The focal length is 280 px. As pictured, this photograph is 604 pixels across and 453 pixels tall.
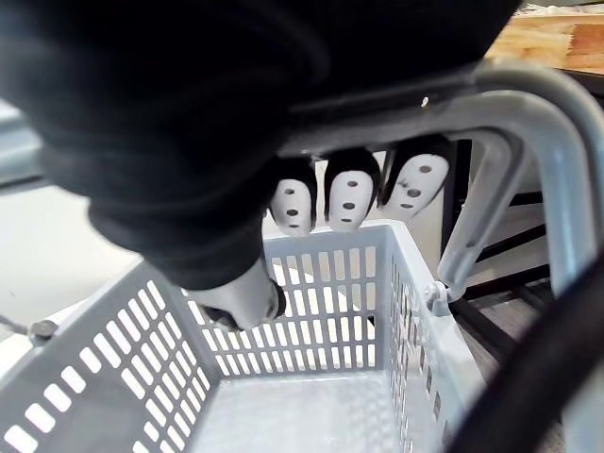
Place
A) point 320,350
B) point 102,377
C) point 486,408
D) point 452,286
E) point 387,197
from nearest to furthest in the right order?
point 486,408 < point 387,197 < point 452,286 < point 102,377 < point 320,350

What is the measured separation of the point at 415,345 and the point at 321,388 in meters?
0.184

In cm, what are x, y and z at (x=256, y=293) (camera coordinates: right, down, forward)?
(-1.3, 2.0, 9.8)

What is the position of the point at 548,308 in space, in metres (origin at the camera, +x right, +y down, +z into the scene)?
(0.049, 0.013, 0.054)

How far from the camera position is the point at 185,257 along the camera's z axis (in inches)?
2.82

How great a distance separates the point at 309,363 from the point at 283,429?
7.2 cm

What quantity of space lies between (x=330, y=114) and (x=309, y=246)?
21.6 cm

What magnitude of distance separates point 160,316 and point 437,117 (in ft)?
0.977

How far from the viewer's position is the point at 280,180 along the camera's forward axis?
0.078 m

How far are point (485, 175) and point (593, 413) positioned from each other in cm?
7.3

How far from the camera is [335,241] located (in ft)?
0.903

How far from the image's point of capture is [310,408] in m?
0.314

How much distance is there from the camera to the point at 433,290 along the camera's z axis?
152mm

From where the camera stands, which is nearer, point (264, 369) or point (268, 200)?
point (268, 200)

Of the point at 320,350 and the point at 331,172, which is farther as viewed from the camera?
the point at 320,350

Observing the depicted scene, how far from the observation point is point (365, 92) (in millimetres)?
62

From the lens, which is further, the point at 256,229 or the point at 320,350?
the point at 320,350

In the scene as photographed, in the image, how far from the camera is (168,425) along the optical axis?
10.67 inches

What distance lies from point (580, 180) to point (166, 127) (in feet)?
0.278

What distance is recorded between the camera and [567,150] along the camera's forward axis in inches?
2.40

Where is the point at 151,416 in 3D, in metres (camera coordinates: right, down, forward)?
(-0.129, 0.162, 0.256)

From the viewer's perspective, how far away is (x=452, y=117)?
65mm

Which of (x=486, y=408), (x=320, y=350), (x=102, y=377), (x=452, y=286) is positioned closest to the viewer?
(x=486, y=408)
